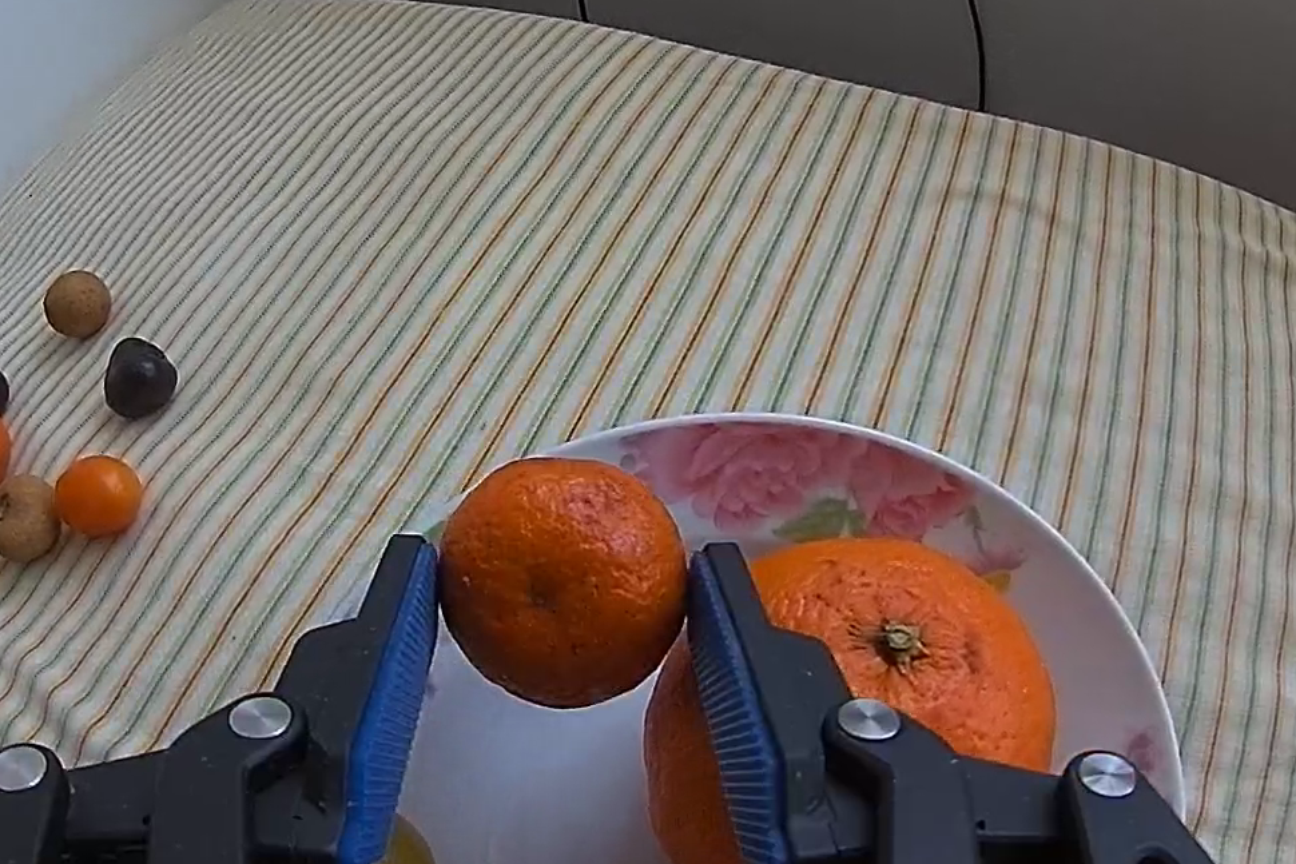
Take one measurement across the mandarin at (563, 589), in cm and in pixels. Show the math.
Physical size ≈ 3.6 cm
Edge pixels: (563, 458), (563, 708)
Size in the image = 708 − 458 = 250 px
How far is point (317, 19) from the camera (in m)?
0.390
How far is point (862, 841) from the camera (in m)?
0.061
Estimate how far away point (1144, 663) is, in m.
0.119
